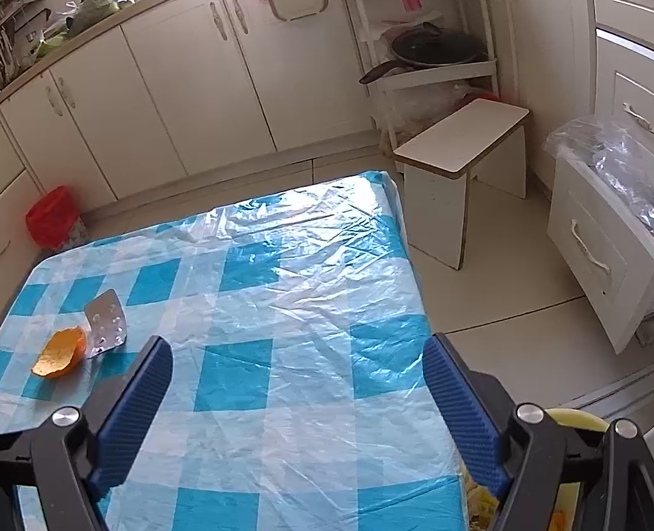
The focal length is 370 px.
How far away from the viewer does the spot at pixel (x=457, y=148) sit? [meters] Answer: 0.706 m
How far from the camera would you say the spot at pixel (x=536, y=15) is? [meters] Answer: 0.567 m
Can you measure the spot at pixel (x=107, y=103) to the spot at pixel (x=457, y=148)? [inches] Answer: 46.9 in
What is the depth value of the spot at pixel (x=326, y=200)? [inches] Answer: 14.4 in
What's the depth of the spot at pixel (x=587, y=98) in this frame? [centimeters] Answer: 52.4 cm
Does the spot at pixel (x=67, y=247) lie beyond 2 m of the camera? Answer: No
